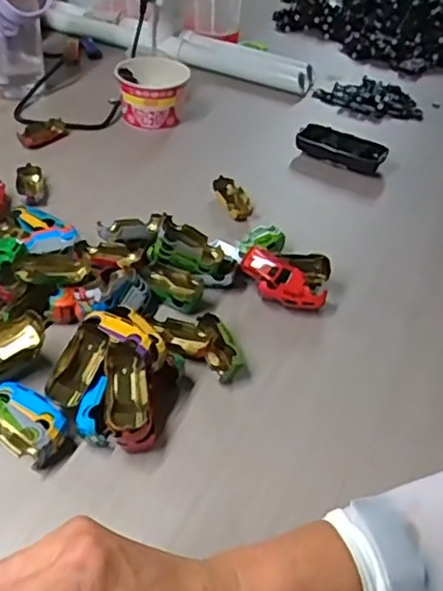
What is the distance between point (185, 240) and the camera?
0.587 m

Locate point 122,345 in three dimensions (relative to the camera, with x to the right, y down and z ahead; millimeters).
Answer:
(-73, 37, 471)

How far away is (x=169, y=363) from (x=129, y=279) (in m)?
0.099

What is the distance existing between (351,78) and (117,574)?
0.763m

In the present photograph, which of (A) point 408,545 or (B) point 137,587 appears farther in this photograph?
(A) point 408,545

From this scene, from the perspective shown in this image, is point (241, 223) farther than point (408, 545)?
Yes

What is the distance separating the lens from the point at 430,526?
0.350 meters

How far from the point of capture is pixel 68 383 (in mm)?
479

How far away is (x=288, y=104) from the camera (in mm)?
854

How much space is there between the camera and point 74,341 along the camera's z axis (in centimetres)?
48.7

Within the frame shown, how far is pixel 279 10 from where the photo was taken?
1.027 m

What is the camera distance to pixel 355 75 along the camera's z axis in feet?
2.880

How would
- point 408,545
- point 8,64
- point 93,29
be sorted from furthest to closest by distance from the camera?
1. point 93,29
2. point 8,64
3. point 408,545

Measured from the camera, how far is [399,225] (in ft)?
2.465

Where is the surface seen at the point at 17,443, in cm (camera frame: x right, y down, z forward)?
(-14.7, 10.6, 45.7)

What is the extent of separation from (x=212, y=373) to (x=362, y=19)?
64.6 cm

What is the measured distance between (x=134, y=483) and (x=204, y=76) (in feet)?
2.084

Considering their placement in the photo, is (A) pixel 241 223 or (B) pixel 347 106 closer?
(A) pixel 241 223

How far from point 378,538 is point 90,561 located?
0.152 m

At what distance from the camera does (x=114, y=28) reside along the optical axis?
0.985m

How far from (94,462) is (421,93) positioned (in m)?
0.649

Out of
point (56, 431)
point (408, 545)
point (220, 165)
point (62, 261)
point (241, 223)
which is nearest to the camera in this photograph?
point (408, 545)

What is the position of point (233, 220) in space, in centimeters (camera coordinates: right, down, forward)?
(1.3, -8.0, 67.9)
